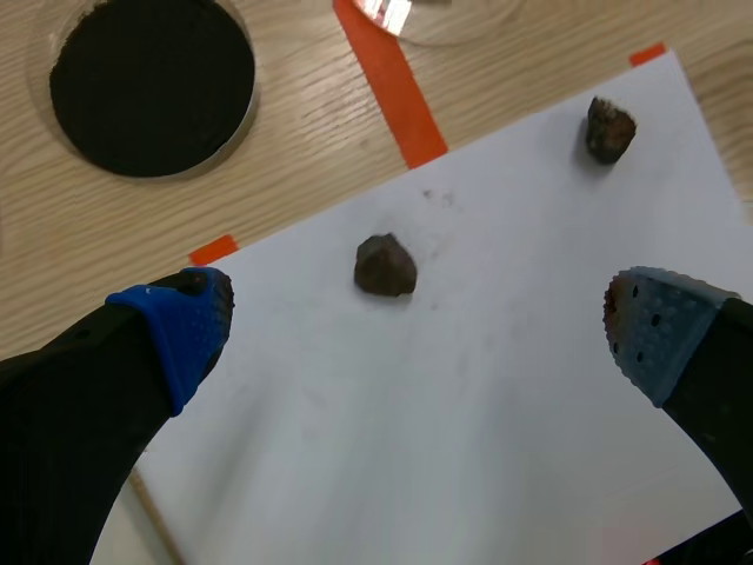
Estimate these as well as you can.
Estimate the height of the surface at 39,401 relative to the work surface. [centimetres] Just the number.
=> 13.6
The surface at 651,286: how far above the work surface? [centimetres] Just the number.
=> 11.4
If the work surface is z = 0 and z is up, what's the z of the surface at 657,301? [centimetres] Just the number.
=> 11.5
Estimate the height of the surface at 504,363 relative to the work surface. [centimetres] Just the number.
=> 0.0
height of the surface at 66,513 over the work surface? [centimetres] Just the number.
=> 13.1
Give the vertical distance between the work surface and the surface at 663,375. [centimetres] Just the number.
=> 11.5
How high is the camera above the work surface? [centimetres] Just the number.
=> 20.1
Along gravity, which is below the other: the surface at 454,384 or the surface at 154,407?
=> surface at 454,384
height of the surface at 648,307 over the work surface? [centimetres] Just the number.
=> 11.2
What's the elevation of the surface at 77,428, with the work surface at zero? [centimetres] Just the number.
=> 13.0
